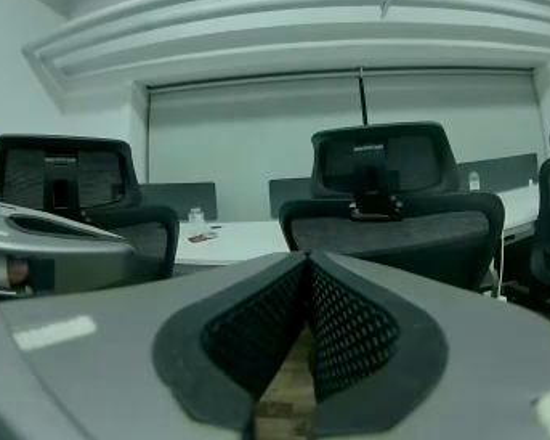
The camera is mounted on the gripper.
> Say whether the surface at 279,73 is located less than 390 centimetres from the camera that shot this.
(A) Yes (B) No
A
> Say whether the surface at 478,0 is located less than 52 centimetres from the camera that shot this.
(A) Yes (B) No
B
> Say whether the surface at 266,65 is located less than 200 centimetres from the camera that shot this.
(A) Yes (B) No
A
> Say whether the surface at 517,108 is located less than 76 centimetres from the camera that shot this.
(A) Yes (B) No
B
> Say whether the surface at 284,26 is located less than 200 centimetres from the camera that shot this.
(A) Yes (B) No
A
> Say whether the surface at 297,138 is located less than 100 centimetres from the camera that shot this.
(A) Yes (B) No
B
